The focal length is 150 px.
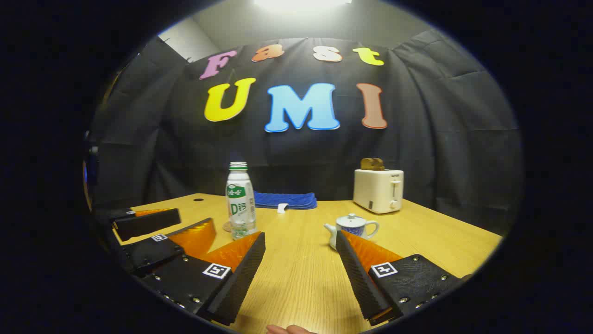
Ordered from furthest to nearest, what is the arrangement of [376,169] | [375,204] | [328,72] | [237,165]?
1. [328,72]
2. [376,169]
3. [375,204]
4. [237,165]

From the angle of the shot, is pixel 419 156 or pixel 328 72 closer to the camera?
pixel 419 156

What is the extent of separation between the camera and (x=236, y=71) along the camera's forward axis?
27.55 inches

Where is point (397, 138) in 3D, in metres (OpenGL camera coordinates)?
(0.536, 0.194, -0.637)

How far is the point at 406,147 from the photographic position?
0.62 metres

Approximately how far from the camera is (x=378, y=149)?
0.66m

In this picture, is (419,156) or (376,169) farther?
(419,156)

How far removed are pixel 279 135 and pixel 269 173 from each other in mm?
216

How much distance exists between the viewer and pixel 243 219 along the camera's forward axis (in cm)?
27.2

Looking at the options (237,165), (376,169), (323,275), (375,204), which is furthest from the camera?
(376,169)

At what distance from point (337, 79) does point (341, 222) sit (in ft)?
2.65

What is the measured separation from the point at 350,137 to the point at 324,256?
60.6 cm

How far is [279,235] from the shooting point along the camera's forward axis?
32.6 cm

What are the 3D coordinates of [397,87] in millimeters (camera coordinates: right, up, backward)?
(613, 579, -601)

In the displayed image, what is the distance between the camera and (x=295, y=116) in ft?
2.20

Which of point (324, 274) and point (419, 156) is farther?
point (419, 156)

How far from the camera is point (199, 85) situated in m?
0.68

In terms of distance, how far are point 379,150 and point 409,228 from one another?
0.49 meters

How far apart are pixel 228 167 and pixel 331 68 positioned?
0.88 metres

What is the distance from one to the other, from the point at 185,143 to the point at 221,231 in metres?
0.72

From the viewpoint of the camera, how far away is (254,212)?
0.969ft

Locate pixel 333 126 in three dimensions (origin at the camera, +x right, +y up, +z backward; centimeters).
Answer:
(17.2, 24.1, -65.8)

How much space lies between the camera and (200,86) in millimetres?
679
